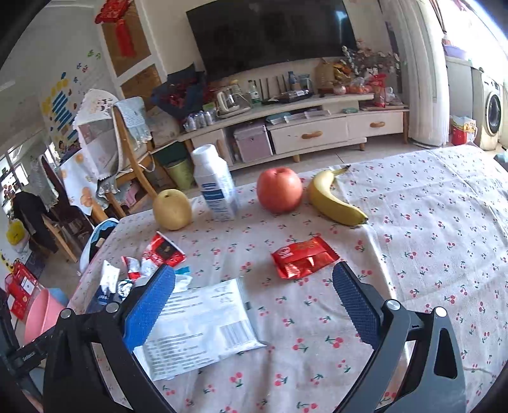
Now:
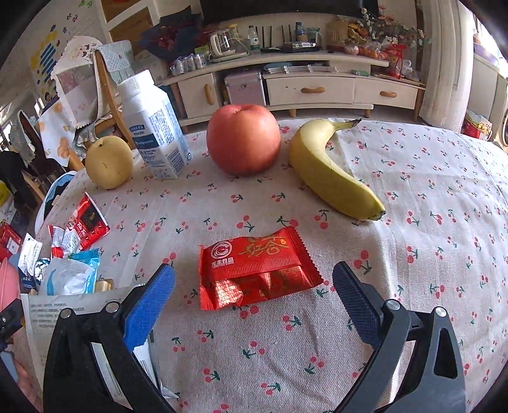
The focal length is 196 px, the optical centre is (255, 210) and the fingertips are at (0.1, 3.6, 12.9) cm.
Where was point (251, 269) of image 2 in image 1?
[302, 255]
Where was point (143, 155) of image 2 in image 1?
[210, 204]
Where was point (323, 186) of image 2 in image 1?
[331, 212]
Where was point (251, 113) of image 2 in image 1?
[284, 174]
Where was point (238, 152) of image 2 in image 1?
[279, 199]
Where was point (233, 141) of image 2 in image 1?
[276, 193]
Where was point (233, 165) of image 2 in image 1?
[277, 207]
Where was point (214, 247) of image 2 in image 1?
[279, 250]
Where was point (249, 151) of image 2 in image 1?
[286, 198]
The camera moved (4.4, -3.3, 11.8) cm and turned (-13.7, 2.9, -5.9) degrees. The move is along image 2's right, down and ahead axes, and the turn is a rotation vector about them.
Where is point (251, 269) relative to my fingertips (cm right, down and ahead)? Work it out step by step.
Match in image 1: (302, 255)
Lens distortion: small
Corrected for the turn = (302, 255) rotated by (13.7, -2.9, 5.9) degrees = (288, 211)
Shift in y = 211 − 269 = -58 px
Pixels from centre = 211 − 210 = 1 px
Depth = (focal length × move down − pixels from centre × move ahead) ÷ shift = (196 × (-3.3) − 1 × 11.8) ÷ (-58) = (-646.8 − 11.8) ÷ (-58) = -658.6 ÷ (-58) = 11.4 cm
Right of the camera = (x − centre x) × depth ÷ focal length = (251 − 255) × 11.4 ÷ 196 = -0.2 cm
Down from the camera = (y − centre y) × depth ÷ focal length = (269 − 210) × 11.4 ÷ 196 = 3.4 cm
From the fingertips = (right, down, depth) − fingertips = (-0.2, 3.4, 11.4) − (0.1, 3.6, 12.9) = (-0.3, -0.2, -1.5) cm
Between the fingers? yes
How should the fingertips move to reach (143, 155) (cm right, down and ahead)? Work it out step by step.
Match in image 1: (210, 204)
Lens distortion: too large to triangulate
Estimated depth ≈ 20.3 cm
Right of the camera ≈ -13.5 cm
Down from the camera ≈ -6.6 cm
From the fingertips = (right, down, depth) − fingertips = (-13.5, -6.6, 20.3) − (0.1, 3.6, 12.9) = (-13.6, -10.2, 7.4) cm
Between the fingers? no
